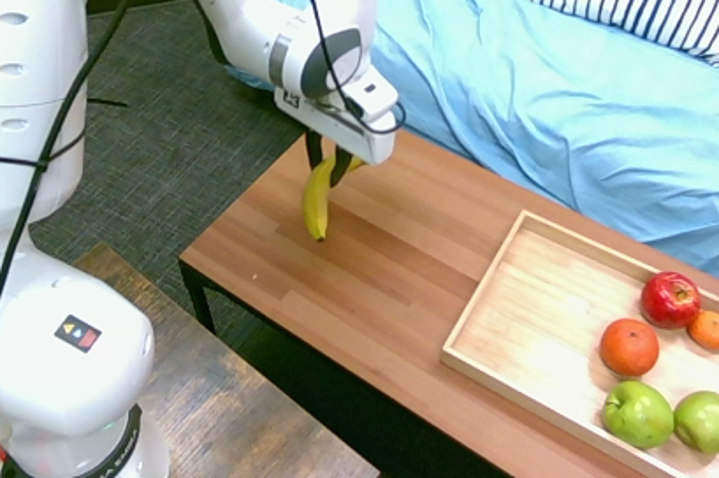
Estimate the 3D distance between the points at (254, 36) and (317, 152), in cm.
28.1
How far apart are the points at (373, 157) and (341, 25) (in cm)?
21.6
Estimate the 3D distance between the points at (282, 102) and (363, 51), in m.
0.231
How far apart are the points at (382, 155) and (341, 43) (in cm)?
20.9
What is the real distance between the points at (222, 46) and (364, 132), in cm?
23.6
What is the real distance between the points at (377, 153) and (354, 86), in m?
0.100
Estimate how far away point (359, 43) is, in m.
0.856
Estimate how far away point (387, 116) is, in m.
0.965
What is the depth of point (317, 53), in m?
0.820
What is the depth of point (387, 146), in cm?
98.3
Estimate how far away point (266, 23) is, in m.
0.846
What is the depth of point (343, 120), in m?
0.996
